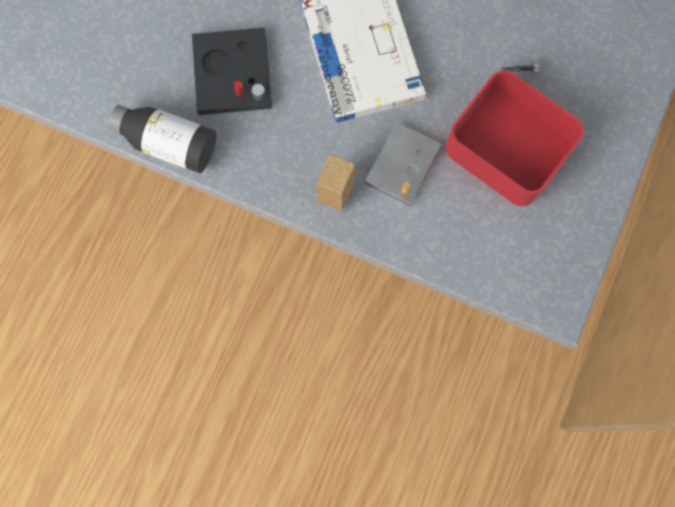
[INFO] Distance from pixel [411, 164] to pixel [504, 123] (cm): 11.6
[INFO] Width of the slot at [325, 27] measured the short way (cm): 1.2
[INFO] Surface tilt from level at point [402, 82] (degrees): 0
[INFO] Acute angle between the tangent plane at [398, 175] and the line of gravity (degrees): 90
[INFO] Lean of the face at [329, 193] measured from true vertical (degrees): 1
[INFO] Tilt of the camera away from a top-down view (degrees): 12
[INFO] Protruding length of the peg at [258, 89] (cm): 1.4
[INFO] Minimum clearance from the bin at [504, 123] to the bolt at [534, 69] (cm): 1.8
